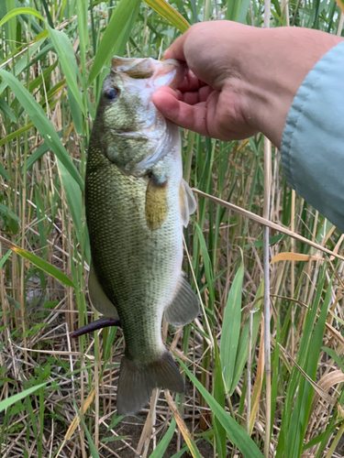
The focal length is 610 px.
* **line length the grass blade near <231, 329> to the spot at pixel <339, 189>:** 22 cm
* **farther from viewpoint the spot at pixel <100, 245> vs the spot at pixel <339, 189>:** the spot at pixel <100, 245>
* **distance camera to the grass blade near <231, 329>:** 68 cm
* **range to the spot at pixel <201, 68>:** 65 cm
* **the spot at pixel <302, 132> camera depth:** 56 cm
